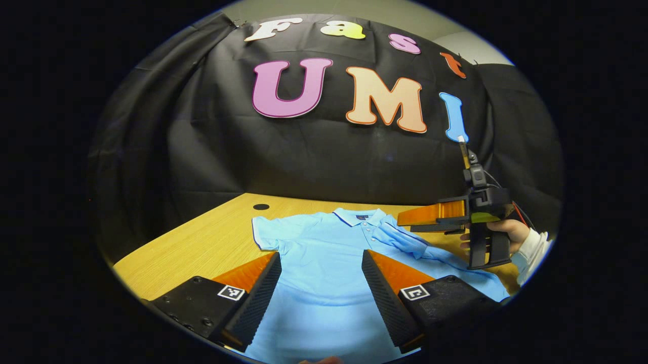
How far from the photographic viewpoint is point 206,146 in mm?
538

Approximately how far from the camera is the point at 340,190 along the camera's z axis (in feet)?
1.97

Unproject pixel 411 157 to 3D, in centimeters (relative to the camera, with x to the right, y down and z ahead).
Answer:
(34.1, -12.6, 55.3)

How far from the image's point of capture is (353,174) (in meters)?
0.58

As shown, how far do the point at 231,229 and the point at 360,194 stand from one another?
18.04 inches

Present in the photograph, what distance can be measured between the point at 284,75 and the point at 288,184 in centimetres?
50.0

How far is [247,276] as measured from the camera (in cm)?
9.0

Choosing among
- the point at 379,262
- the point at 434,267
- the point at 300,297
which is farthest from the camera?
the point at 434,267

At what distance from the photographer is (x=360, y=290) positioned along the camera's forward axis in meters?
0.18

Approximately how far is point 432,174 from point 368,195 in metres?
0.30

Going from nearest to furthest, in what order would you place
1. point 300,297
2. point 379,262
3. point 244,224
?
point 379,262 → point 300,297 → point 244,224

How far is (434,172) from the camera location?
563 millimetres

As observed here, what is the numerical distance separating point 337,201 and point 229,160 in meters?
0.48

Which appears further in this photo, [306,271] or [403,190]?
[403,190]

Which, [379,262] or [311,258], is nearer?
[379,262]

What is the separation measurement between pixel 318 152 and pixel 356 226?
32.0cm

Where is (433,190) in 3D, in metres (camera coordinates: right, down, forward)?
(0.469, 0.021, 0.582)

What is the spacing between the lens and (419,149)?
54.3cm

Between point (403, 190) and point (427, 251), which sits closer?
point (427, 251)

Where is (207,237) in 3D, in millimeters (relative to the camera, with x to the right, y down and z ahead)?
(-253, 129, 271)

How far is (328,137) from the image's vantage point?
1.803ft

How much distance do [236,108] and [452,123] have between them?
0.92m

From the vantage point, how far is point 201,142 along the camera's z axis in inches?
20.92
